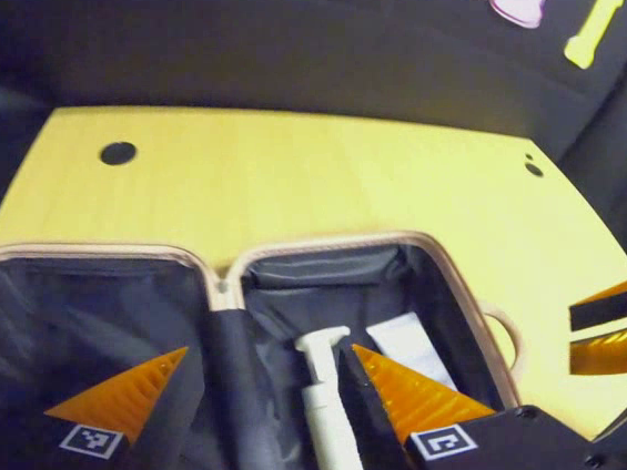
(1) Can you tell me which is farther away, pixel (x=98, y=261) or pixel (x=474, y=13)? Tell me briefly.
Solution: My answer is pixel (x=474, y=13).
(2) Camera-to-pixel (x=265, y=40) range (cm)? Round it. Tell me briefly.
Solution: Roughly 39 centimeters from the viewpoint.
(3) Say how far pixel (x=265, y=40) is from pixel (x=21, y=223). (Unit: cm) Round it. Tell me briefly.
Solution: Estimated: 42 centimeters.
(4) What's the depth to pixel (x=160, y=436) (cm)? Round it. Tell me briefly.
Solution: 8 centimeters from the camera.
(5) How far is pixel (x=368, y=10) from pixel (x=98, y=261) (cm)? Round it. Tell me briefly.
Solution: 45 centimeters or so.
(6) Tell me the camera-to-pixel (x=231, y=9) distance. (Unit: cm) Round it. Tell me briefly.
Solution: It's 33 centimeters away.
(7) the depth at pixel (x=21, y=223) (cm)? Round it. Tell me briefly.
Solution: Pixel (x=21, y=223) sits about 35 centimeters away.
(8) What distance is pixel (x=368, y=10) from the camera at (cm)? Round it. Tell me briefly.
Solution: The camera is 37 centimeters from pixel (x=368, y=10).
